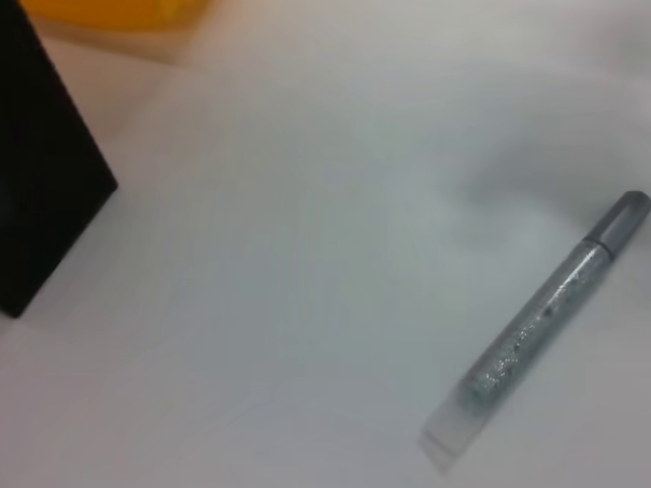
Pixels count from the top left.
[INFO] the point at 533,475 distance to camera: 8.9 inches
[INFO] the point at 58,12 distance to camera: 12.8 inches
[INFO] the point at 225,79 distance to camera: 12.5 inches
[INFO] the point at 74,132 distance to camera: 9.5 inches
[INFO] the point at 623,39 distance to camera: 12.8 inches
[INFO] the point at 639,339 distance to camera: 9.8 inches
